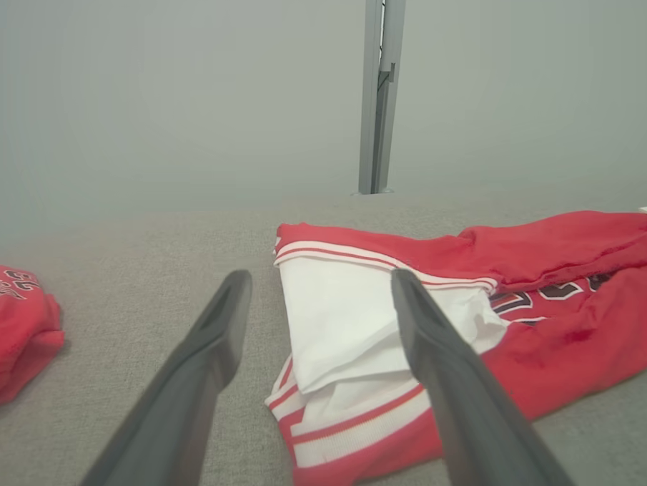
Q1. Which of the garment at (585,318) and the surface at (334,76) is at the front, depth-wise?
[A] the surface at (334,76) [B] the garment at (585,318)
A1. B

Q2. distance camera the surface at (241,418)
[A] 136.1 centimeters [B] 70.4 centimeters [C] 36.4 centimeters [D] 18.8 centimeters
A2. D

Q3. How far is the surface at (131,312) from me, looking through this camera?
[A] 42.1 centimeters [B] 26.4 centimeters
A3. B

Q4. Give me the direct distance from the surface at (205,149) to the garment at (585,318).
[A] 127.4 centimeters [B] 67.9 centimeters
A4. B

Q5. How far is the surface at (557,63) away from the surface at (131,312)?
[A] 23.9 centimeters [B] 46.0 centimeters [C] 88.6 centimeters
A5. C

